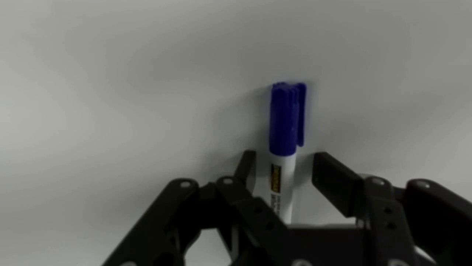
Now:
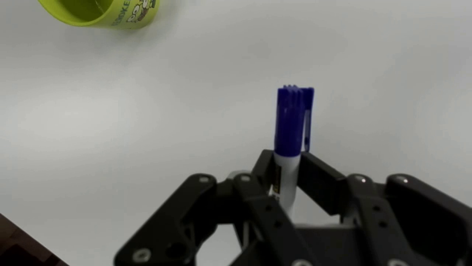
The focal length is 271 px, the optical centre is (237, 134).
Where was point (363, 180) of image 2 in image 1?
on the gripper
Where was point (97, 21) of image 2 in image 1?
out of view
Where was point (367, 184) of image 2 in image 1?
on the gripper
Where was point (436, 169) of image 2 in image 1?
out of view
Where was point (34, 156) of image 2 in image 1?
out of view
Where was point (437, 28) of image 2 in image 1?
out of view
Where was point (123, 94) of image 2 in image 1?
out of view
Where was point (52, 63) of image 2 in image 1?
out of view
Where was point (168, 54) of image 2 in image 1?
out of view
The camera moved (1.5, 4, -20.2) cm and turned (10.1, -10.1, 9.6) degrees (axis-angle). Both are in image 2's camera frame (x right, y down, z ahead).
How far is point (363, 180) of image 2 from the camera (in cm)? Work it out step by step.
In image 1: it moves with the camera, so can't triangulate
Estimated depth: about 12.3 cm
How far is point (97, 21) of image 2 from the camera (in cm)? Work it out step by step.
In image 1: out of view, so can't triangulate
Estimated depth: about 23.6 cm
